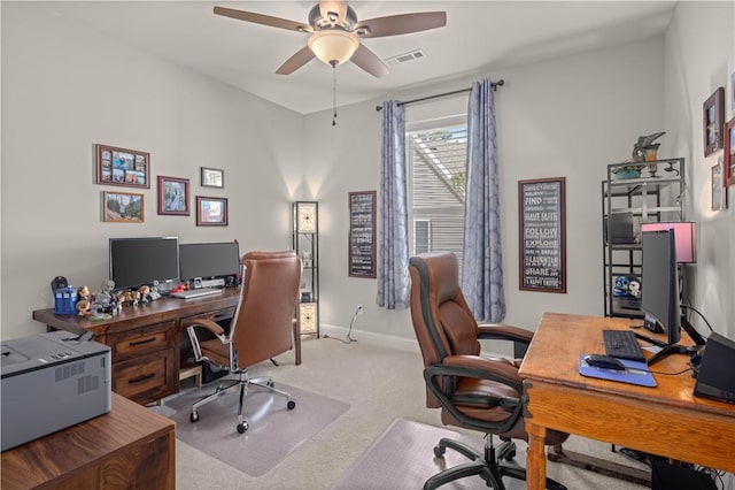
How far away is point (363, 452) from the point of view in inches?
85.4

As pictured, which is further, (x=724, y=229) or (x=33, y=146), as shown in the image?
(x=33, y=146)

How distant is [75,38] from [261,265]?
216 centimetres

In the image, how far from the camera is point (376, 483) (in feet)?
6.22

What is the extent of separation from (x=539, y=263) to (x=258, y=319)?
246 cm

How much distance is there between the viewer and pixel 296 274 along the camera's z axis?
2.79 meters

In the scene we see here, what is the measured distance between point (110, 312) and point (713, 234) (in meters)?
3.54

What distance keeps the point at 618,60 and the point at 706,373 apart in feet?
9.40

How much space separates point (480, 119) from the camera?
3473 mm

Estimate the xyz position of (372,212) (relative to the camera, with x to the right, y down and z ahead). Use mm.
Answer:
(60, -379, 4254)

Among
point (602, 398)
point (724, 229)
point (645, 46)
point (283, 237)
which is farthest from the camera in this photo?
point (283, 237)

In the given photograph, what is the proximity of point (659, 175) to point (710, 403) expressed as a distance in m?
2.37

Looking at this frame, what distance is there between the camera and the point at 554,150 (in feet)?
10.7

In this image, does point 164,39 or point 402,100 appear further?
point 402,100

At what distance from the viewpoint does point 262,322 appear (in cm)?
259

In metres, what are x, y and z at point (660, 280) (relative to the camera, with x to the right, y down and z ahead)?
(1.24, 0.15, 1.55)

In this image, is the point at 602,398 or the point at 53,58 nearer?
the point at 602,398

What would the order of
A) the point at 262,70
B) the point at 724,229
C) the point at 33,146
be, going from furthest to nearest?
the point at 262,70
the point at 33,146
the point at 724,229

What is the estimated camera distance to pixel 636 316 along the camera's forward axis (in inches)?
97.2

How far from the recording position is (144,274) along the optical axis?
2857 millimetres

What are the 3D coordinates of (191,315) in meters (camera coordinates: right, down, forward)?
(-1.30, 0.52, 2.72)

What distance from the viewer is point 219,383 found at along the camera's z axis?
3168 mm

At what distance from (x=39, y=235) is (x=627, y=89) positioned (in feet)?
14.8
